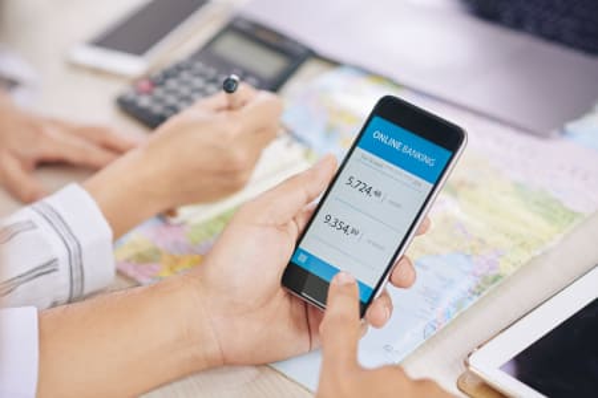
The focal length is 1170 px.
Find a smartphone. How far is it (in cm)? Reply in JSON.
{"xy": [375, 202], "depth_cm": 70.5}
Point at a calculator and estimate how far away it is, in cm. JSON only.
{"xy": [213, 68], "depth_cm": 93.5}
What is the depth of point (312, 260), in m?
0.708
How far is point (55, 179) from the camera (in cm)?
88.2
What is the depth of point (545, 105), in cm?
85.4
